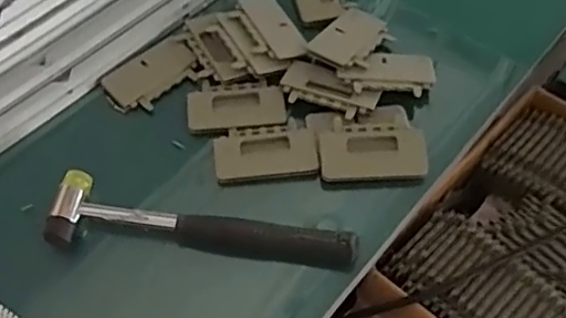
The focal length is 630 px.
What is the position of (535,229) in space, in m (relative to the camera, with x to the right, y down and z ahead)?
(0.207, 0.059, 0.531)

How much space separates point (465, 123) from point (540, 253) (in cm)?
12.7

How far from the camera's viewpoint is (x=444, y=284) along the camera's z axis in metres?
0.511

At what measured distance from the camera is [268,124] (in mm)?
551

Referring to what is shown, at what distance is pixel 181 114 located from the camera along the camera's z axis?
563 mm

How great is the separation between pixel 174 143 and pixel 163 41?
0.377ft

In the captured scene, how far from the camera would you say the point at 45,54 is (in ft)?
1.866

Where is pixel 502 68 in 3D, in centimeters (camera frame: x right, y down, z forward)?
(19.4, -8.0, 58.3)

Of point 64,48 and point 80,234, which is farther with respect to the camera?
point 64,48

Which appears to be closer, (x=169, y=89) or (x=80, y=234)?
(x=80, y=234)

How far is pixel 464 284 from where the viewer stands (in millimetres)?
507

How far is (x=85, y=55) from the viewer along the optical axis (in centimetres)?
58.0

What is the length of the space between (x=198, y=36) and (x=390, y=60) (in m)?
0.179

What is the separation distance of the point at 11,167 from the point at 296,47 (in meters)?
0.276

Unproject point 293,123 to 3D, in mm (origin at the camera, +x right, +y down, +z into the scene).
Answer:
(8, -30, 550)

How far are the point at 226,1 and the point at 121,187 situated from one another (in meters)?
0.227

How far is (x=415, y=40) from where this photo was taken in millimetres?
611

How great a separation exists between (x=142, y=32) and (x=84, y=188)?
0.178m

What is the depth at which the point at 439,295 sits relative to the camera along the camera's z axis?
50.9 cm

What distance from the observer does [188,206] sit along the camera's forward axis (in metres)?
0.537
